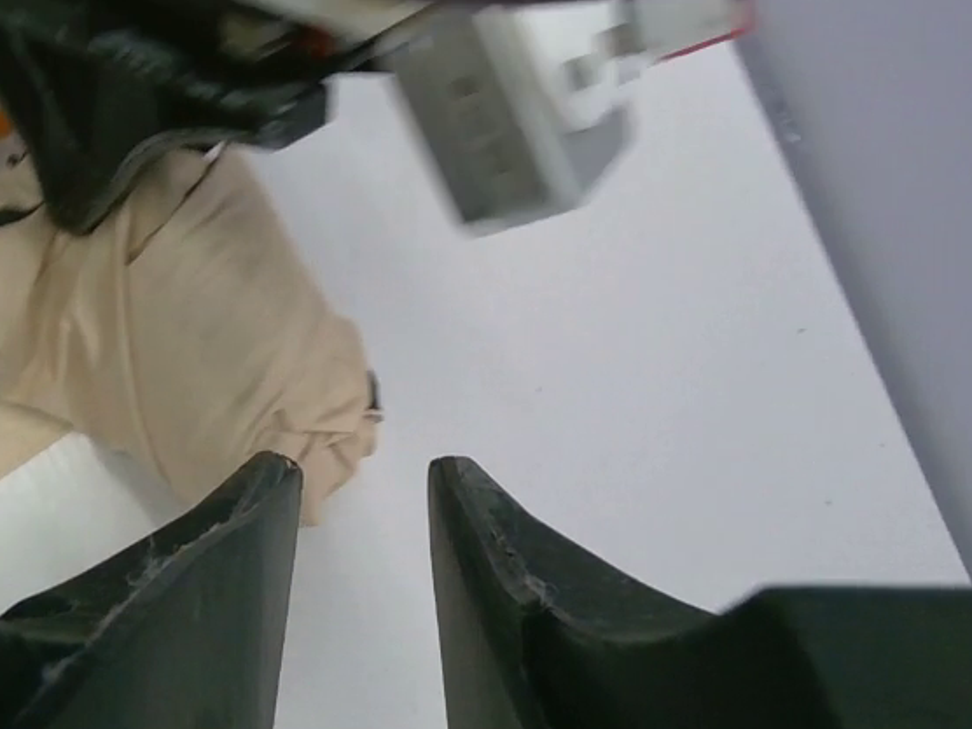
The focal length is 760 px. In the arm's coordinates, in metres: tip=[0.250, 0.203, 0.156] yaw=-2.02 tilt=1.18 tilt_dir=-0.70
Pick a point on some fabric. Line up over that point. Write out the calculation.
Fabric: pixel (182, 352)
Spot straight below the gripper: (159, 507)
Gap right in the picture ≈ -0.013 m, ignoring height (the point only appears right of the landing spot because of the viewpoint)
Gap up in the picture ≈ 0.043 m
Picture right, in the arm's axes = (cos(yaw), sin(yaw)) = (cos(-2.02), sin(-2.02)) = (-0.434, -0.901)
Picture up, in the arm's axes = (-sin(yaw), cos(yaw)) = (0.901, -0.434)
Move = gap right × picture right + gap up × picture up = -0.013 × (-0.434, -0.901) + 0.043 × (0.901, -0.434) = (0.044, -0.007) m
Target = tip + move = (0.250, 0.203) + (0.044, -0.007) = (0.294, 0.196) m
Length of the move = √(0.044² + (-0.007)²) = 0.045 m
Lined up before the move (within 0.02 m)? 0.045 ≥ 0.02, so no
